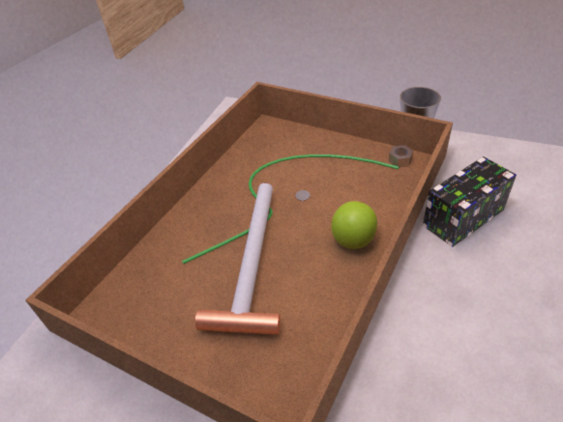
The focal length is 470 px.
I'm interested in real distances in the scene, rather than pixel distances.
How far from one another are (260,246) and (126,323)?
0.220 meters

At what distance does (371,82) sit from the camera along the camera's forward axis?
227.2cm

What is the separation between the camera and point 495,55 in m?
2.373

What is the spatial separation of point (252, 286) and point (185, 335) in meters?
0.113

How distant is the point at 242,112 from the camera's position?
0.944 meters

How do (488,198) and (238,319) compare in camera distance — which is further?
(488,198)

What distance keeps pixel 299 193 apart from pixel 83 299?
38.4cm

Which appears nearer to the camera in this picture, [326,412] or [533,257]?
[326,412]

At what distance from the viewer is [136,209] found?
74.4 centimetres

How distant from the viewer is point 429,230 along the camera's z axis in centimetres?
74.5

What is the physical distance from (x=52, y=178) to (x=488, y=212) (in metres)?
1.731

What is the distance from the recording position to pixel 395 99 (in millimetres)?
2148

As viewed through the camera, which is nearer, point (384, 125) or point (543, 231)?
point (543, 231)

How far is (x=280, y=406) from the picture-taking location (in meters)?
0.560

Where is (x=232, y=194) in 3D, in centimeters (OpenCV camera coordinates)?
(-8.7, -2.9, 83.9)

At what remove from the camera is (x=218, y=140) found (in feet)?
2.936

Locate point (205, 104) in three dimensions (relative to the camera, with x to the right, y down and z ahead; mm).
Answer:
(-360, -504, 2238)
